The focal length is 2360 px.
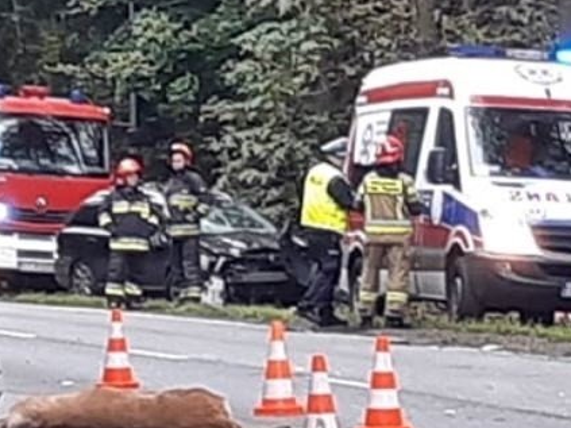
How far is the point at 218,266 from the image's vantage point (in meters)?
29.4

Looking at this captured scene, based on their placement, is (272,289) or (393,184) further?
(272,289)

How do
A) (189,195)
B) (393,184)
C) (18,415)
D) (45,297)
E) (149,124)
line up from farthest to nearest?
(149,124), (45,297), (189,195), (393,184), (18,415)

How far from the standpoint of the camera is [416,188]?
77.5ft

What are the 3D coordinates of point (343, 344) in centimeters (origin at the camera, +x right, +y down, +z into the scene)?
(52, 117, 2110)

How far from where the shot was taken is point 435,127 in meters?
23.6

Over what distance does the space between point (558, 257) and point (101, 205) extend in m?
7.66

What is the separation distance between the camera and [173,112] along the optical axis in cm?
4023

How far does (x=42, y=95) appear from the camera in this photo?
34.3 m

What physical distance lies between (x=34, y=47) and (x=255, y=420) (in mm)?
32987

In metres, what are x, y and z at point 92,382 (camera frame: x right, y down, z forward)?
(-1.38, 1.20, 16.87)

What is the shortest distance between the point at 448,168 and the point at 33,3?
911 inches

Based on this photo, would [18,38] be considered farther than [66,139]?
Yes

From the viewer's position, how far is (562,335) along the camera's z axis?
21.2 m

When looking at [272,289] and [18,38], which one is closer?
[272,289]

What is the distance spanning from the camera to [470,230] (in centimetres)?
2282

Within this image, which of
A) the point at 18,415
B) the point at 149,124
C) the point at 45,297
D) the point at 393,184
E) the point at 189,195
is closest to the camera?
the point at 18,415

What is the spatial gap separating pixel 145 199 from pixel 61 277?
6.92 m

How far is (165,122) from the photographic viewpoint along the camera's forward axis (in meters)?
41.0

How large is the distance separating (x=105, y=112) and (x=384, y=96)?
10264 millimetres

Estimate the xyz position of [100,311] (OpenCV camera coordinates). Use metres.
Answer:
(-2.20, 1.16, 28.13)

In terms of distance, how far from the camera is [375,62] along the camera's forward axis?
35.8m

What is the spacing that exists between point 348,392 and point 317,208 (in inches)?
283
